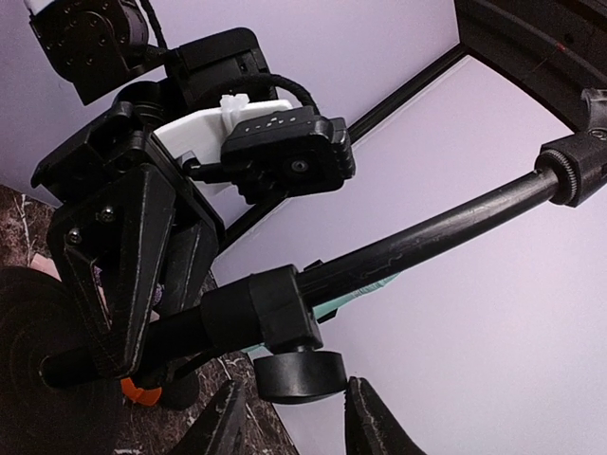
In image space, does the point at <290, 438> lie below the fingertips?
yes
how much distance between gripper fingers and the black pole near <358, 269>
4.4 centimetres
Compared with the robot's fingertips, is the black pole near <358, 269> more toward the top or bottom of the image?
top
